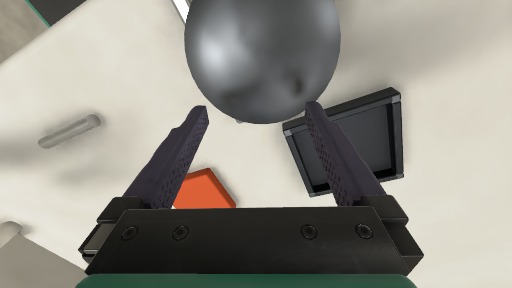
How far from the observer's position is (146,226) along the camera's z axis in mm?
60

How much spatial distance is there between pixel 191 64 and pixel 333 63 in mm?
122

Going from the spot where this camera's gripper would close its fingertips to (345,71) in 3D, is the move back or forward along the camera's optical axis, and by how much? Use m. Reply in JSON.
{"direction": "forward", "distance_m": 0.101}

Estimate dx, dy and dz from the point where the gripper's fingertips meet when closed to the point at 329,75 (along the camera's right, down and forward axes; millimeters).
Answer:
(64, -33, 5)

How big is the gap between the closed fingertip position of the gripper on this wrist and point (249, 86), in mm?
28

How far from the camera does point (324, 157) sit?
0.113 meters

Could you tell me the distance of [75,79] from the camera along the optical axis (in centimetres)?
30.2

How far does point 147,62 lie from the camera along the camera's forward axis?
0.917 feet

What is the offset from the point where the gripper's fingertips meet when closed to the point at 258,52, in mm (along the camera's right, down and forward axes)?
(2, -48, -6)

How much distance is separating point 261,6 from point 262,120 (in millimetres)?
95

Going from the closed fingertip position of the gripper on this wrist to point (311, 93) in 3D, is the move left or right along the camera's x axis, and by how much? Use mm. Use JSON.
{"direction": "right", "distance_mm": 50}

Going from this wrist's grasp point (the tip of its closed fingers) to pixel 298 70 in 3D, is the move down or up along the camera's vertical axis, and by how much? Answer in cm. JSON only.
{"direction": "up", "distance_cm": 3.5}

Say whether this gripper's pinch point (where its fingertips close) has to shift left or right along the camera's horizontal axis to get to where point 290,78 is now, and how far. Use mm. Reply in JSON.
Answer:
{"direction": "right", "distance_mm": 30}

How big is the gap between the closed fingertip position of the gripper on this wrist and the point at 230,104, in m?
0.035

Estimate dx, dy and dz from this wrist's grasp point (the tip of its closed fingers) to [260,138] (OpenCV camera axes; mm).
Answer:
(8, 17, 172)

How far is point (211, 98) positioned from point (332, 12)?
0.121m

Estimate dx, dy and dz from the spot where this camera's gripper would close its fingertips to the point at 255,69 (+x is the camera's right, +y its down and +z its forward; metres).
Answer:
(0.000, -0.037, 0.002)

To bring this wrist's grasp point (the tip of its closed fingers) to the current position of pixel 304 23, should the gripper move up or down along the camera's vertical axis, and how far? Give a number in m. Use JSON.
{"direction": "up", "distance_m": 0.063}

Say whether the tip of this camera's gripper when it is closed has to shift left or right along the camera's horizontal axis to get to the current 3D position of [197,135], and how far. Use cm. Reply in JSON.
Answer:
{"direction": "left", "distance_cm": 4.1}

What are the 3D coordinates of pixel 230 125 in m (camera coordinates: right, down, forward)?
(-0.042, -0.031, 0.328)
